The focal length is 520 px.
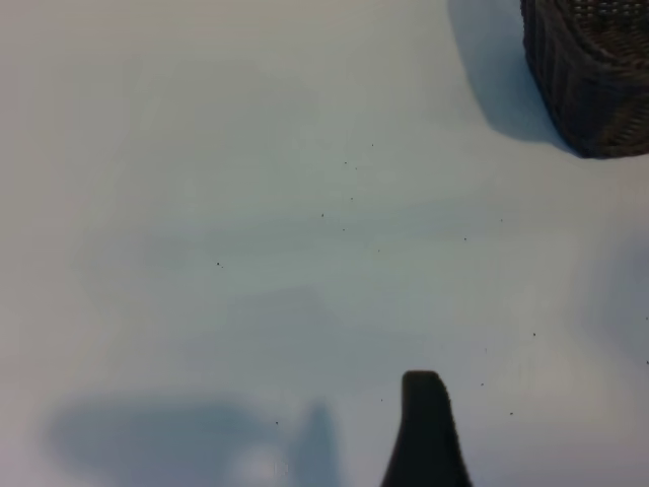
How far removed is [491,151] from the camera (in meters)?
0.386

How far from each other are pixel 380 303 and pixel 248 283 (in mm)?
83

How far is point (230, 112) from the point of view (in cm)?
40.3

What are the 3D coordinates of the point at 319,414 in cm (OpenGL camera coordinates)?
(-0.6, -10.1, -28.7)

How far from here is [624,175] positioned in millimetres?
376

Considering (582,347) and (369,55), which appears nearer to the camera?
(582,347)

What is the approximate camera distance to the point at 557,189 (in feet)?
1.209

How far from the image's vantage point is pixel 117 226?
1.137 feet

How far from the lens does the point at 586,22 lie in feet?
1.472

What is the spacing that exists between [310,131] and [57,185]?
181mm

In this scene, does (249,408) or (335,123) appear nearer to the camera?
(249,408)

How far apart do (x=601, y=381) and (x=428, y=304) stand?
0.342 feet

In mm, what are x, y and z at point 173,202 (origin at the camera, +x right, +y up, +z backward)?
(-107, 19, -357)

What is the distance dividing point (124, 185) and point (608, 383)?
329 mm

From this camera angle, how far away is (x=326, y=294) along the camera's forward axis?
0.323 m

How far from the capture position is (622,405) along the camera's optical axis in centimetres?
29.3

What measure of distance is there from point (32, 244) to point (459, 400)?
28.1 cm

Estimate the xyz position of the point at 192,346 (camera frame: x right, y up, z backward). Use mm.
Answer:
(-81, -68, -305)

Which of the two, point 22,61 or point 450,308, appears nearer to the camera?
point 450,308

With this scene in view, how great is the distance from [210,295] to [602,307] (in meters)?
0.240

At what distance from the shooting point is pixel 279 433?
282 millimetres
